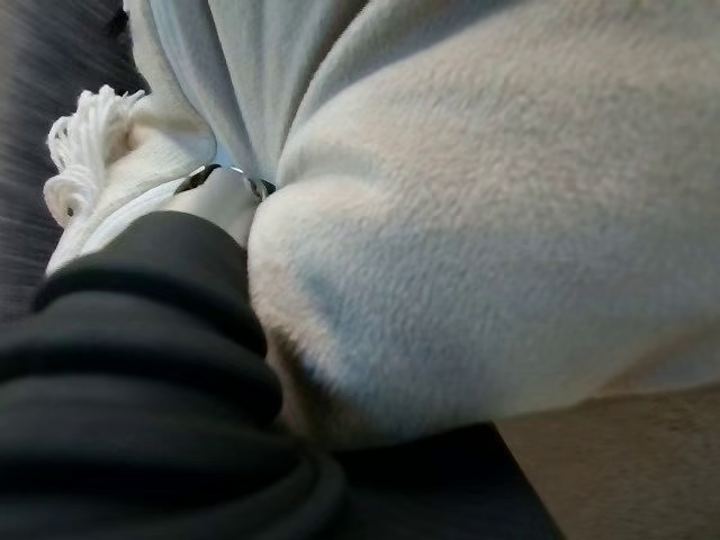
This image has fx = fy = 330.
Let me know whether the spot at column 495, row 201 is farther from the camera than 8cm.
no
